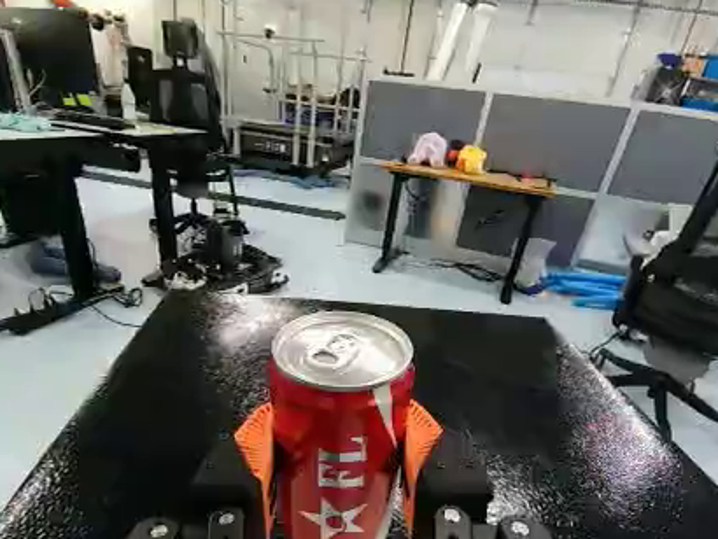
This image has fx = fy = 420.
[INFO] depth to the surface at (473, 203): 317 centimeters
[INFO] sensor-to-small wooden table located at (468, 177) distance: 257 centimeters
[INFO] the red can located at (340, 417) camera distance: 15 centimeters
[INFO] the surface at (659, 77) compared to the surface at (76, 305), nearer: the surface at (76, 305)
[INFO] the red can located at (340, 417) to the surface at (659, 77) straight line: 347 centimeters
